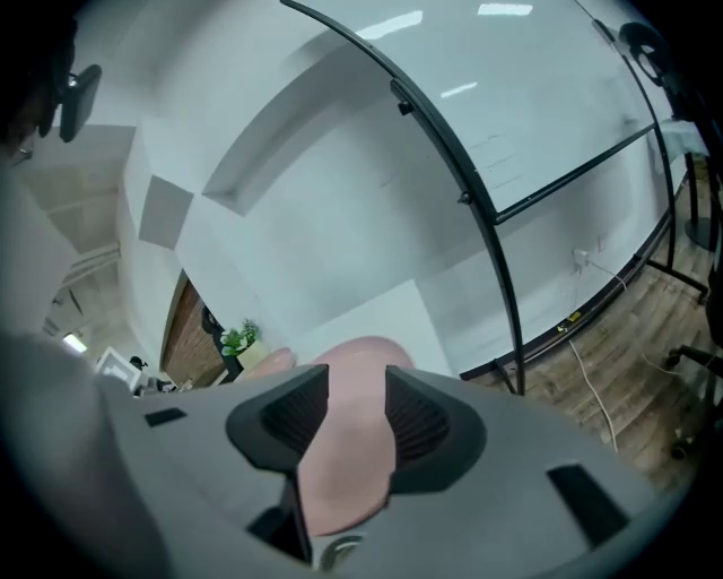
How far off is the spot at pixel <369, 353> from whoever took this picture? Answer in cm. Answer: 24.9 cm.
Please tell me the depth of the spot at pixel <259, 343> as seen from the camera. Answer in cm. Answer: 61.8 cm.
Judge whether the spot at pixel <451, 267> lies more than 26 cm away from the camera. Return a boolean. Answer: True
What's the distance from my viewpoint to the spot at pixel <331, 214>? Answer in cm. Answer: 61.2 cm.
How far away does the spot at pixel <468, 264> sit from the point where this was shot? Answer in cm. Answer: 58.7 cm.
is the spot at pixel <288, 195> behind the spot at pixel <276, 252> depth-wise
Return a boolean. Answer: False
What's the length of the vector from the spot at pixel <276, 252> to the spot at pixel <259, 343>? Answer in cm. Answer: 39.2 cm.
